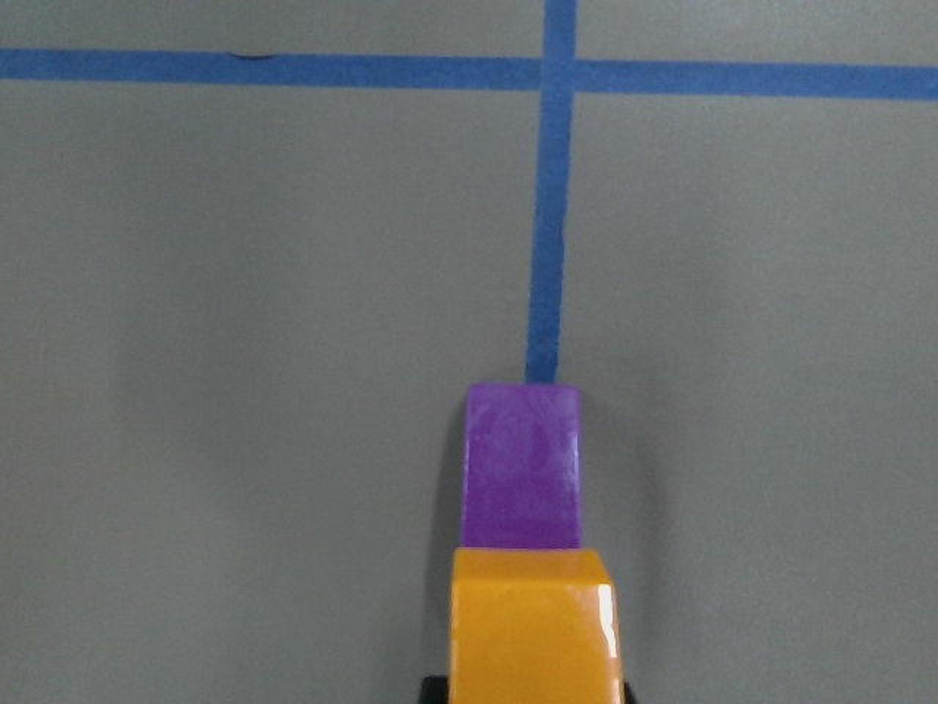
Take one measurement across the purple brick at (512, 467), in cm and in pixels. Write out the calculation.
Actual size ~ 2.9 cm
Edge pixels: (465, 467), (578, 467)
Size in the image = 578 - 465 = 113 px
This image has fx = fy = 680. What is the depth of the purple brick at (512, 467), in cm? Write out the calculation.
Distance = focal length * actual size / size in the image = 680 * 2.9 / 113 = 17.5 cm
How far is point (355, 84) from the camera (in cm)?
21.2
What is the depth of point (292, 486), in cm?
21.3
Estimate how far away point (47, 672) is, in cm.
21.9
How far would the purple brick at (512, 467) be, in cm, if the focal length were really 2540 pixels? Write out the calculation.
Distance = focal length * actual size / size in the image = 2540 * 2.9 / 113 = 65.2 cm
